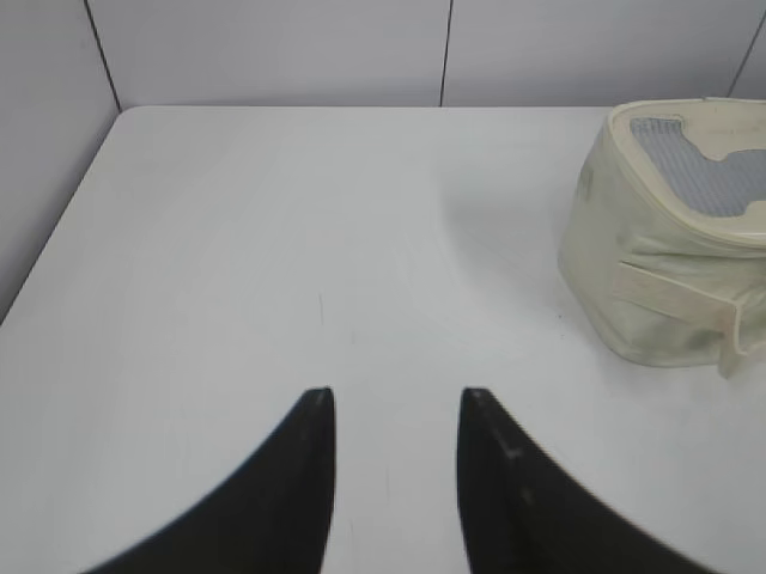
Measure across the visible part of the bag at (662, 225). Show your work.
Physical size: about 19.3 cm
Endpoints: (662, 102), (662, 365)
Size in pixels = 365 - 102 = 263 px
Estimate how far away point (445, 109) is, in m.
0.702
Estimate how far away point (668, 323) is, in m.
0.406
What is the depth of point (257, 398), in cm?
41.2
